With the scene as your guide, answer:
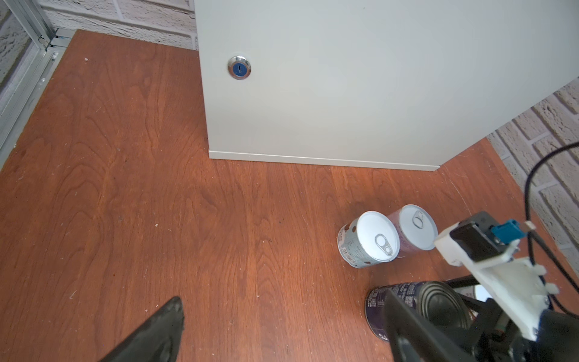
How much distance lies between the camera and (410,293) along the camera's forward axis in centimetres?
25.9

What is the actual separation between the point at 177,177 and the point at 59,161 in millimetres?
166

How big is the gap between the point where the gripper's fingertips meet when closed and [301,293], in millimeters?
242

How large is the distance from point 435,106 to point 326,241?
0.269m

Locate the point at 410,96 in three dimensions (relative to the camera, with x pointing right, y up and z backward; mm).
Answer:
(186, 127, -299)

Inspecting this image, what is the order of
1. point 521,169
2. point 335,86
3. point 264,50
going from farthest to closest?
point 521,169
point 335,86
point 264,50

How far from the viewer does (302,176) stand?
40.5cm

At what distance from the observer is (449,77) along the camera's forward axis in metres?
0.277

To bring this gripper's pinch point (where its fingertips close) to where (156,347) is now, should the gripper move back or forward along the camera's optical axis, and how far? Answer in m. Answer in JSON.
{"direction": "back", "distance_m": 0.021}

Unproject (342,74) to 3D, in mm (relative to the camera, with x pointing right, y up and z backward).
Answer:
(73, 134, -257)

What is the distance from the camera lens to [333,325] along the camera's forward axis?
0.999 feet

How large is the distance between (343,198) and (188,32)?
497 millimetres

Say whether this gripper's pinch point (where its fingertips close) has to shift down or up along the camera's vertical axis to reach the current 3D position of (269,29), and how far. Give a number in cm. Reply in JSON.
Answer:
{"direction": "up", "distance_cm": 20.1}

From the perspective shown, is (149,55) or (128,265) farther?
(149,55)

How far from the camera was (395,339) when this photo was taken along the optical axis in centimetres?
8.4

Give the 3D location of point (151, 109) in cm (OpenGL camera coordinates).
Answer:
(-25.1, 14.2, -38.6)

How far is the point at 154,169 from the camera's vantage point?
0.338 m

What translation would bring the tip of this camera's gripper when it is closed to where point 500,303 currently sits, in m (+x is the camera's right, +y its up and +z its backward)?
(0.188, -0.041, -0.082)

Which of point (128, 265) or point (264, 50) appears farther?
point (128, 265)

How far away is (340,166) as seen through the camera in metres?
0.441

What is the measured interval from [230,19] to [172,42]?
0.391 metres

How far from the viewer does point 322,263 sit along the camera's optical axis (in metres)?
0.340

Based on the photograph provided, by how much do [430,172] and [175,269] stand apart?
580 mm

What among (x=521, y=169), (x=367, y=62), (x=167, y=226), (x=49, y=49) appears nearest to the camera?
(x=367, y=62)

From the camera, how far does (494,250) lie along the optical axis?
0.580ft

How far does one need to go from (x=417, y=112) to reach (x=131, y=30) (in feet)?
1.989

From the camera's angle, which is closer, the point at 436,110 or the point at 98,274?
the point at 98,274
